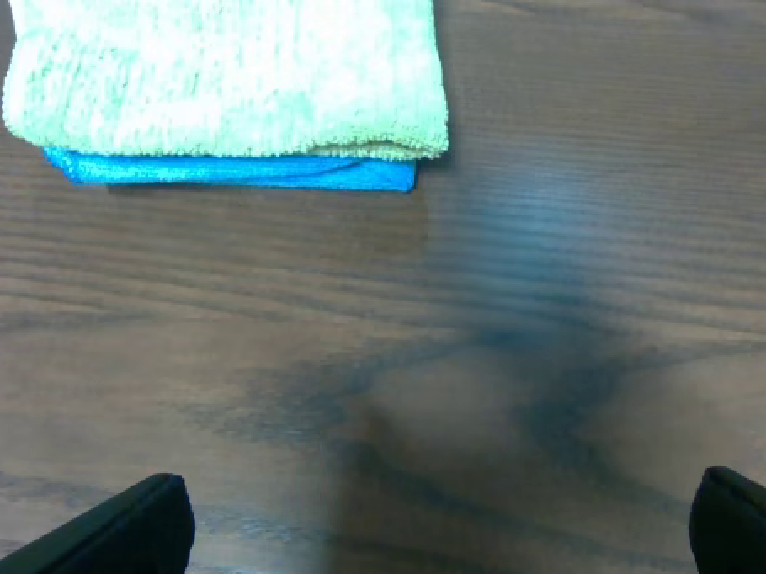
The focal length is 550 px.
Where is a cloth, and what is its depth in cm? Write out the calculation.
Location: (246, 78)
Edges: (7, 79), (441, 79)
Span in the image = 441 − 7 = 434 px
Physical span ≈ 15.1 cm
Distance = focal length × physical span / span in the image = 550 × 15.1 / 434 = 19.1 cm
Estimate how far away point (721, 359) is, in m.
0.21
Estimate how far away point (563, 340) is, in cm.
21.3
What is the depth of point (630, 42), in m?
0.28
